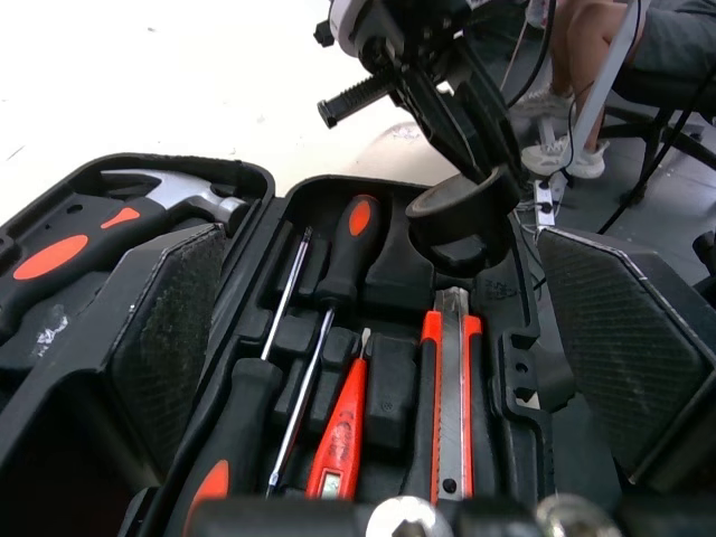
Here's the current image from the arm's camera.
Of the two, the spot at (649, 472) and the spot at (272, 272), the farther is the spot at (272, 272).
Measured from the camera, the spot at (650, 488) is 6.3 cm away.
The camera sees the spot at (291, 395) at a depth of 18.9 cm.
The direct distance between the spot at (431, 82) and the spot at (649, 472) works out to 18.6 cm.
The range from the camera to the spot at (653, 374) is 6.3 cm.
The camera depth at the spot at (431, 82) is 20.8 cm.
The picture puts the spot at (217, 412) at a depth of 18.5 cm.
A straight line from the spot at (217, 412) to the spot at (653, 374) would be 16.5 cm long.
